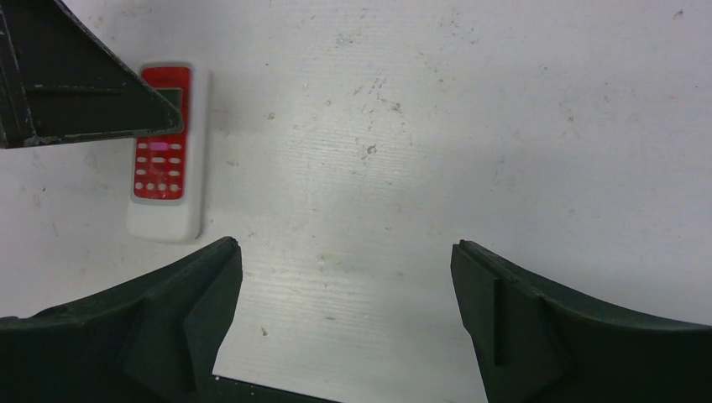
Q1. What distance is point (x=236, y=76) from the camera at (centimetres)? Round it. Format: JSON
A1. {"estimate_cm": 27}

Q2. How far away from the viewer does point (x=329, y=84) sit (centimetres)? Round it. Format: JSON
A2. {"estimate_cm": 26}

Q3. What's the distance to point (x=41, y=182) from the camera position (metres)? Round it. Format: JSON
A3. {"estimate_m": 0.30}

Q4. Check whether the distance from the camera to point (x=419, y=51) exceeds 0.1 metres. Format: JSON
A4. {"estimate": true}

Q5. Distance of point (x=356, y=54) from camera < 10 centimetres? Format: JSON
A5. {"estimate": false}

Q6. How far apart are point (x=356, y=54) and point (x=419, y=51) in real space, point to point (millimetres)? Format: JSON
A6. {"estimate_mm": 44}

